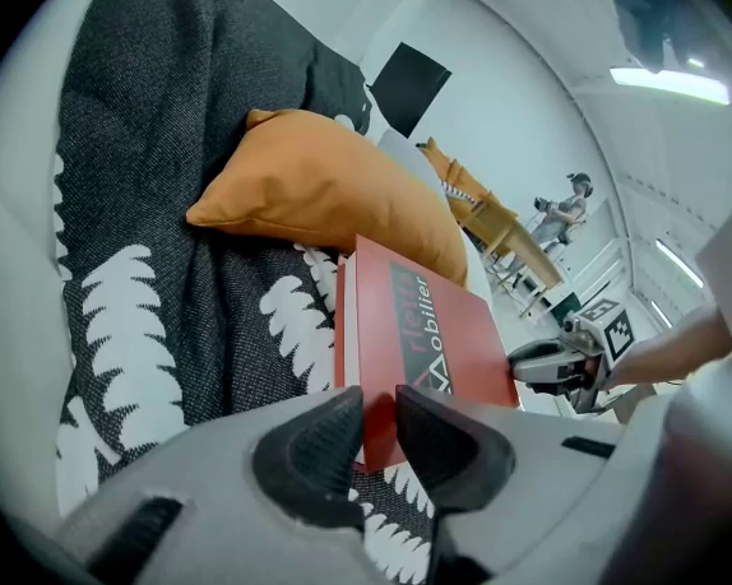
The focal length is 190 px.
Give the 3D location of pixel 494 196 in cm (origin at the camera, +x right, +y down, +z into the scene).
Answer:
(162.2, -123.9, 202.7)

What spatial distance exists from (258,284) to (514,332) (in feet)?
5.255

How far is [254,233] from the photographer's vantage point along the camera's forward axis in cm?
14.1

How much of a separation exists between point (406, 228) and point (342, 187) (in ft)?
0.261

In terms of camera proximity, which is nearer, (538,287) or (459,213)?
(459,213)

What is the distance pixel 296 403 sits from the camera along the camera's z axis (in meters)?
0.076

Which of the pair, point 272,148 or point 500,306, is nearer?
point 272,148

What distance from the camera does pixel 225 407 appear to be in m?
0.084

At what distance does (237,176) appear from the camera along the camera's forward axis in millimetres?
108

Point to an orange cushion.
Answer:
[320, 191]

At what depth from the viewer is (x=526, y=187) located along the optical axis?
6.467 feet

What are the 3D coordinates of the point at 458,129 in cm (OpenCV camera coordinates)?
(102.5, -187.5, 167.1)

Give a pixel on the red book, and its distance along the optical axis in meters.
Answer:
(418, 338), 0.135 meters

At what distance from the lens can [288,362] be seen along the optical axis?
0.118m

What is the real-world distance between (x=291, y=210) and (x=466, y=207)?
6.872 feet

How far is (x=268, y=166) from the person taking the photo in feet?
0.380

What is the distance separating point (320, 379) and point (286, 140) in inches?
7.11

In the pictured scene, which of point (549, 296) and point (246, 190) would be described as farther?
point (549, 296)

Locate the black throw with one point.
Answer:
[160,338]

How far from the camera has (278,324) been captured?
12.6cm
